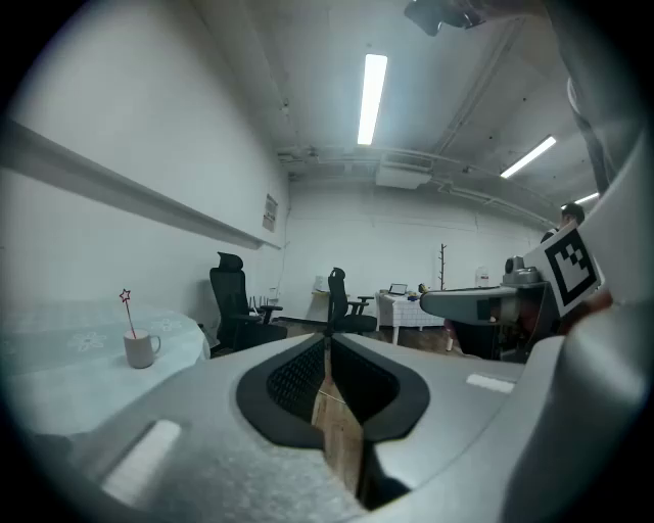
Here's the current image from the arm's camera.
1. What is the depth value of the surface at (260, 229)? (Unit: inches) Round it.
84 inches.
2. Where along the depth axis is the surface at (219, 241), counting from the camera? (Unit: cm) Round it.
153 centimetres.
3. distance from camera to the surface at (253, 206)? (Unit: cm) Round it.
190 centimetres.
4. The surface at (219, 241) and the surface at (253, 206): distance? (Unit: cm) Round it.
67 centimetres.
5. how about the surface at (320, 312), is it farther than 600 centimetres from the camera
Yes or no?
No.
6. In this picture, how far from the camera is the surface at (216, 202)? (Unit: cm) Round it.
124 centimetres.
